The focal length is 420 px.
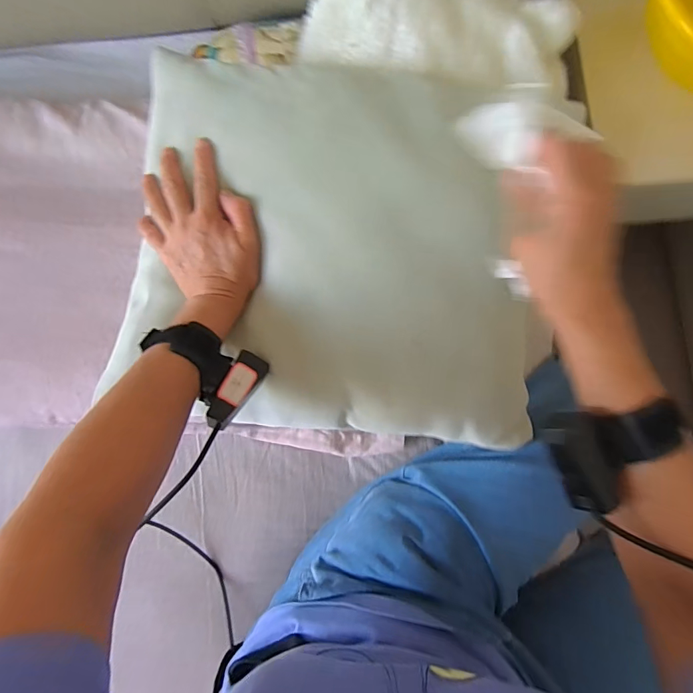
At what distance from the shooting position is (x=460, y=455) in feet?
1.672

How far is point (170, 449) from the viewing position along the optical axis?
33.3 centimetres

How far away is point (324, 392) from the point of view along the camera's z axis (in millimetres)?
416

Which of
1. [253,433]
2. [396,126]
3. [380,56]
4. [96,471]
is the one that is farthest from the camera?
[253,433]

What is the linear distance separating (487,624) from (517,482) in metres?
0.141

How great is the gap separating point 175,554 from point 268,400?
0.943ft

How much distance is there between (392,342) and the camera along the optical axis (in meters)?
0.397

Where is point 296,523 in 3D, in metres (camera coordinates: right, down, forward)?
(-0.063, 0.227, 0.559)

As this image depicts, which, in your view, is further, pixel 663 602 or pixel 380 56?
pixel 380 56

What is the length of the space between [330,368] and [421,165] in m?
0.206

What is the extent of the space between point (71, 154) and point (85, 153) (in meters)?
0.020

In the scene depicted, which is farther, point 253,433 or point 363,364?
point 253,433

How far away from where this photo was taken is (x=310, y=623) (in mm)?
400

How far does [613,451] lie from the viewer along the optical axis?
0.943 feet

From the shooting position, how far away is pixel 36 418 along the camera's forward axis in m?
0.525

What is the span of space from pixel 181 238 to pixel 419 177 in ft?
0.758

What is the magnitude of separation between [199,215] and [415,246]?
20.4 centimetres

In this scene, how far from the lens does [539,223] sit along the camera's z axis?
0.964 feet

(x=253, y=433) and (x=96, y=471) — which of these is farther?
(x=253, y=433)

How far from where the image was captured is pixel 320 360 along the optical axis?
0.404 m

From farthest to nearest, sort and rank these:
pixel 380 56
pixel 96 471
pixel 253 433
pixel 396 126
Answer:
pixel 253 433, pixel 380 56, pixel 396 126, pixel 96 471

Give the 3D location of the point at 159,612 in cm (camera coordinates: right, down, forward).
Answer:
(-23.4, 33.5, 55.9)

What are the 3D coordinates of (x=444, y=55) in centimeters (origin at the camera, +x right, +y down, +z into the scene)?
(10.3, -30.3, 42.4)
